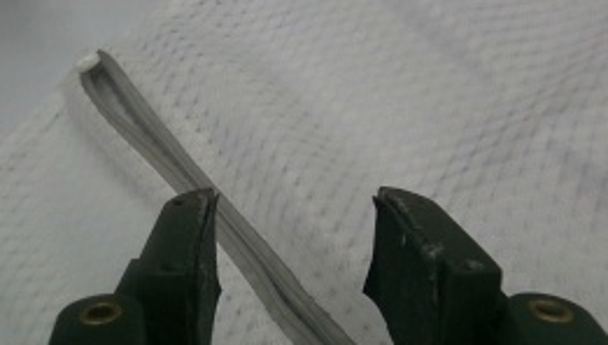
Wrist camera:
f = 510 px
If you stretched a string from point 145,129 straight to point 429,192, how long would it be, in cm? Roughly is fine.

11 centimetres

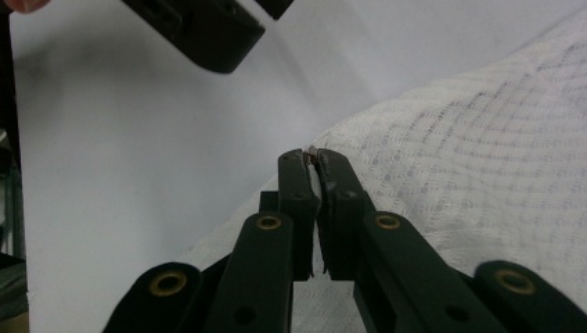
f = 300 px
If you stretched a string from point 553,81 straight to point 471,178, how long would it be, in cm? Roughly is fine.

6 centimetres

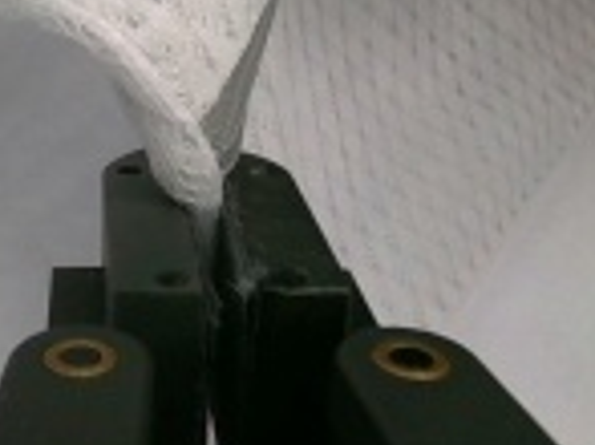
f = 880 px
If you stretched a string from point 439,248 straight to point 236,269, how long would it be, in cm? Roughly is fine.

11 centimetres

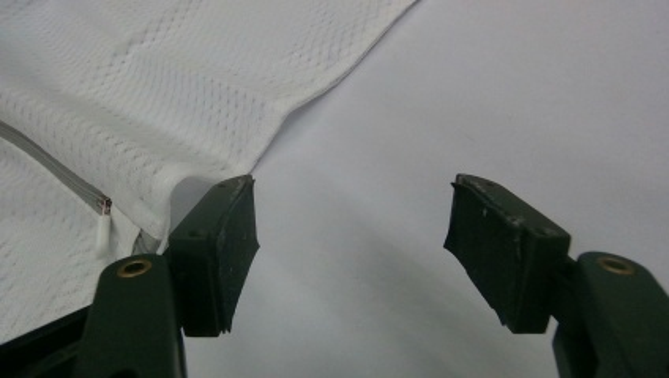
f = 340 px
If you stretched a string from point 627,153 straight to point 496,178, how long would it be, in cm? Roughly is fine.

6 centimetres

